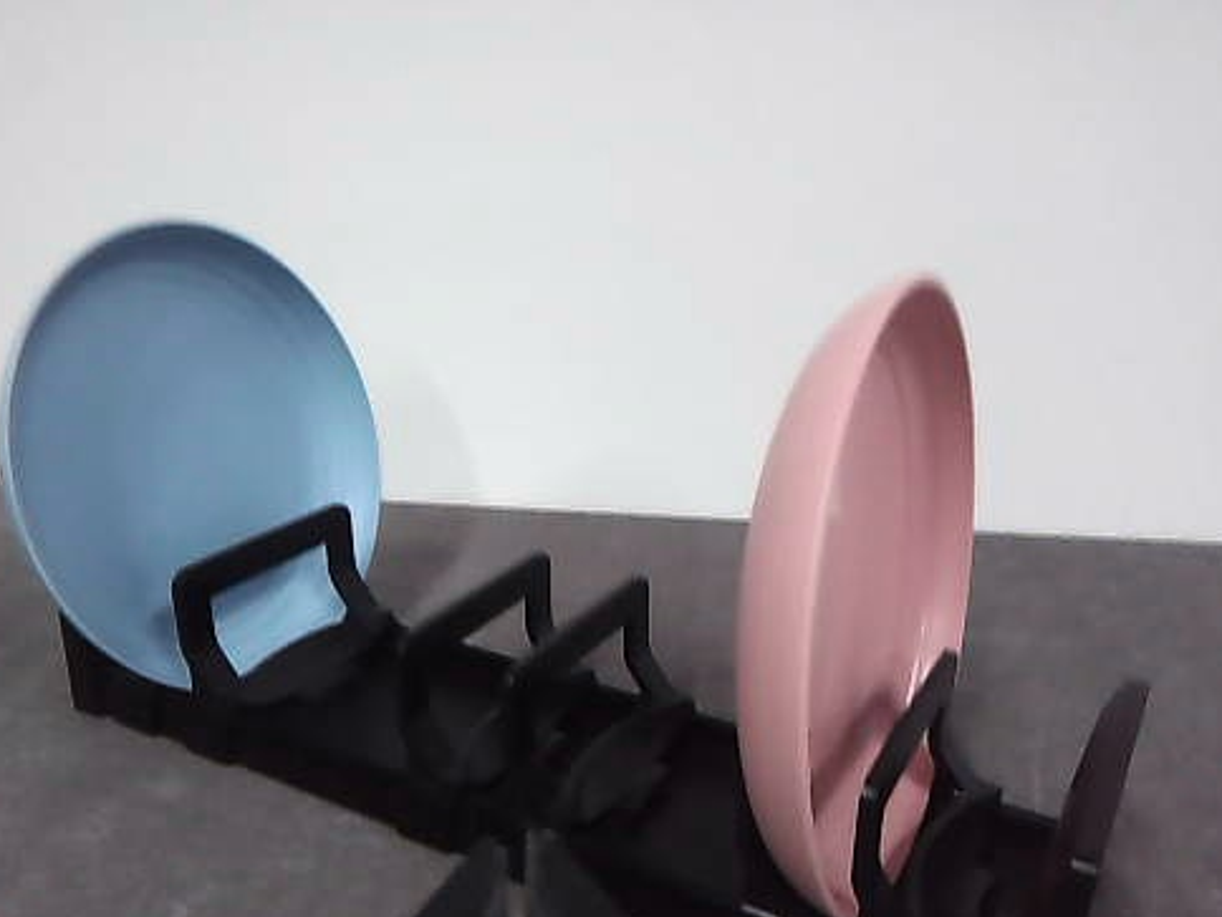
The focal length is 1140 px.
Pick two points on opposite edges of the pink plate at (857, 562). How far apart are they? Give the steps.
True size: about 17.1 cm
Opposite edges: (815, 904), (892, 285)
Size in the image = sqrt((892 - 815)^2 + (904 - 285)^2) = 624 px
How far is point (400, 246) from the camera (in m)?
0.709
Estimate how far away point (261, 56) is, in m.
0.678
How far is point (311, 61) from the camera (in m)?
0.675
